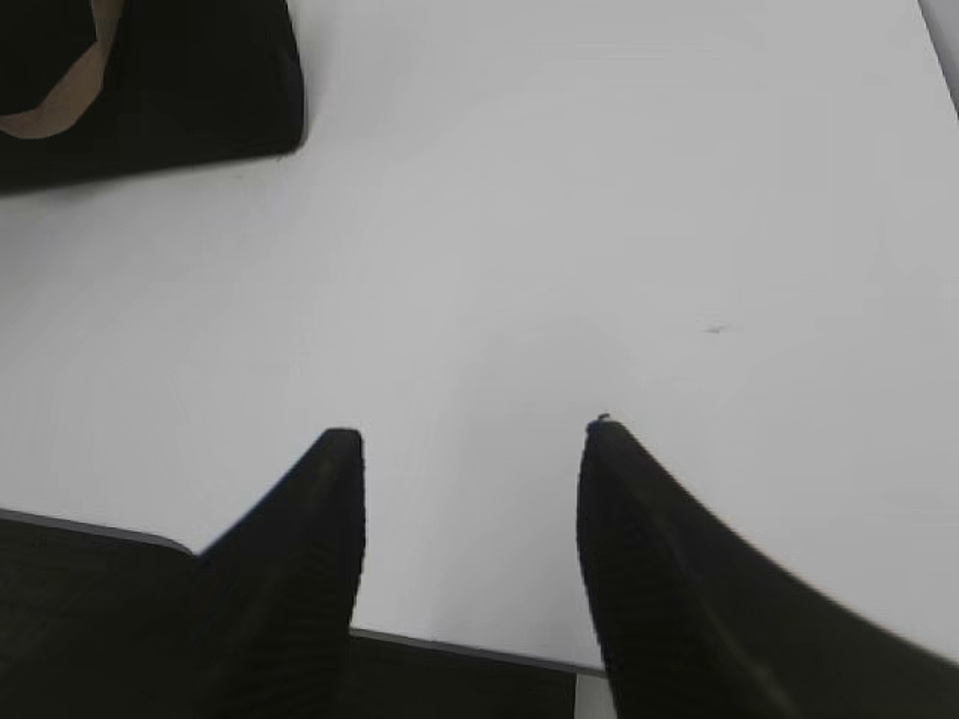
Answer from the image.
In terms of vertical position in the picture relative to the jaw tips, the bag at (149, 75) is further up.
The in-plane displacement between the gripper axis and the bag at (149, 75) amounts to 157 mm left and 37 mm up.
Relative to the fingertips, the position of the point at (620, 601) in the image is lower.
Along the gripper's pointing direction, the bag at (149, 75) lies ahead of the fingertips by 293 mm.
